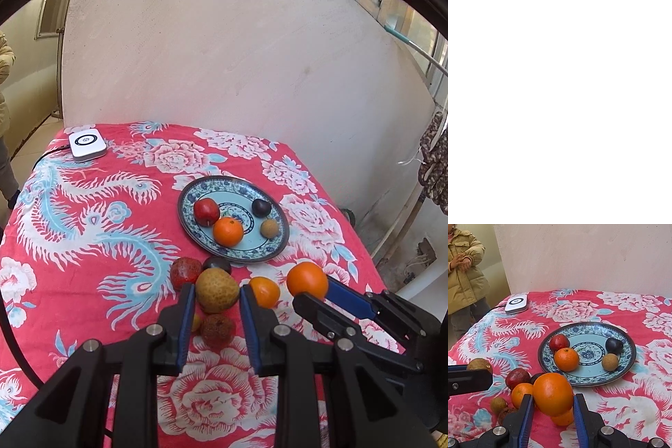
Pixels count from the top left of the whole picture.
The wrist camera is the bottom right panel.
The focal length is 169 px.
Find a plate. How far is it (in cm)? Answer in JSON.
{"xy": [628, 363], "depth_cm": 21.6}
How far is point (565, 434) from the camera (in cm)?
16.7
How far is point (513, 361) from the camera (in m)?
0.274
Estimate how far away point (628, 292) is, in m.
0.424
